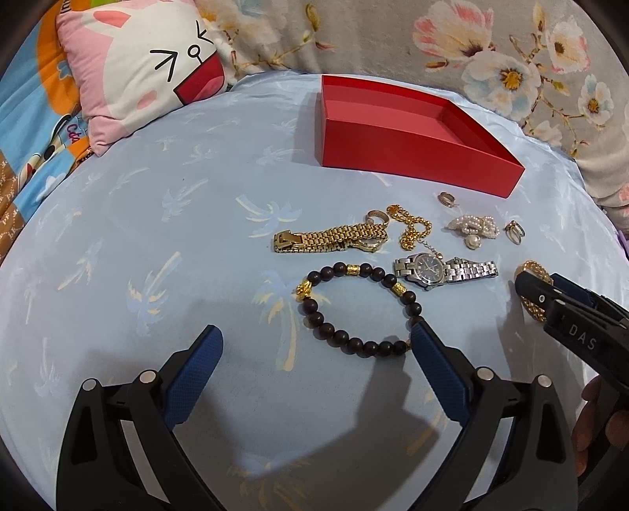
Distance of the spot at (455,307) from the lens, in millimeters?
133 mm
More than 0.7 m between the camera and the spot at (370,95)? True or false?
false
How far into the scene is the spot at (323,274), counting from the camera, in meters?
0.137 m
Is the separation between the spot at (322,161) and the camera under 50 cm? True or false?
true
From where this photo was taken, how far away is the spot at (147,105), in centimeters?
27.9 cm
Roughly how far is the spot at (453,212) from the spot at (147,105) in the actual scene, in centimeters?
47.3 cm
